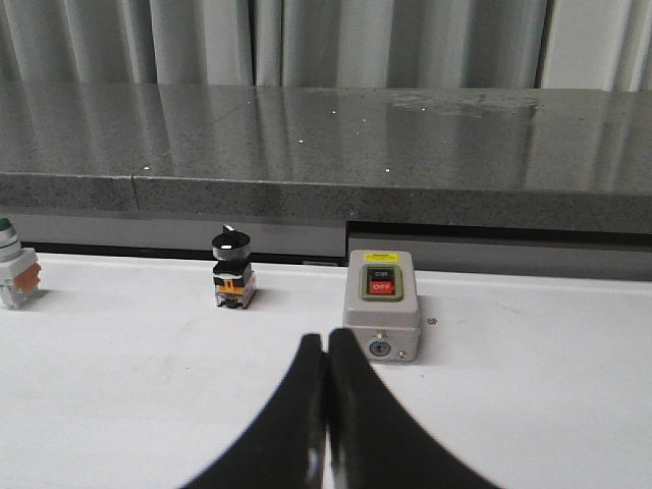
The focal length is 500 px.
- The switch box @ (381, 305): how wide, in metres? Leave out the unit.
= 0.056
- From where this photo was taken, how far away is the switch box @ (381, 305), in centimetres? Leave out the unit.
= 38.4
